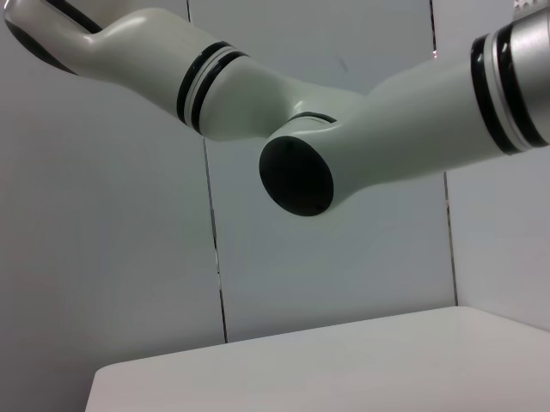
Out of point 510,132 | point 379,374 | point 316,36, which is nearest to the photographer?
point 510,132

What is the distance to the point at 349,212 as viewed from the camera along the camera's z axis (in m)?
0.826

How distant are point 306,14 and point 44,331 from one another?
1.927ft

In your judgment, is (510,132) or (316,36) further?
(316,36)

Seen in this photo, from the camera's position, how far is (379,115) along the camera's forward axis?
0.933 ft

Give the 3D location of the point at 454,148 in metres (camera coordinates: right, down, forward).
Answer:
(0.092, -0.031, 0.278)

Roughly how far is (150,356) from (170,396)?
0.173 m

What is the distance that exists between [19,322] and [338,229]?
18.77 inches

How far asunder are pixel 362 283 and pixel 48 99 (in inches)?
21.10

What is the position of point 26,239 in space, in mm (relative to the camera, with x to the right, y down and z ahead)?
(-348, 45, 719)

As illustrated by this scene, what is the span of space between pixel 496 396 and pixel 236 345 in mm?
363

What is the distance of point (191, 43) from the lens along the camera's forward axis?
0.337 meters

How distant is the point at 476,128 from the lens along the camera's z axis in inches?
10.58

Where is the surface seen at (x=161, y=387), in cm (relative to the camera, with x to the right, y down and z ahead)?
(-14.4, 21.9, 63.5)

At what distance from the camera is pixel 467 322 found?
0.790 m

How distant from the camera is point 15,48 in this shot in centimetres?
69.4

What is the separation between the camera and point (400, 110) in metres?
0.279

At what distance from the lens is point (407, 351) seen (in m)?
0.687

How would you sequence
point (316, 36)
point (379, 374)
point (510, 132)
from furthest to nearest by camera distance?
point (316, 36) → point (379, 374) → point (510, 132)

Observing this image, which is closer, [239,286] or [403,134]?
[403,134]

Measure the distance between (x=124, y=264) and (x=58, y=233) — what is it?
98mm

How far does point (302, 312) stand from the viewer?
2.676 feet

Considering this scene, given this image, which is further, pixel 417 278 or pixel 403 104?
pixel 417 278
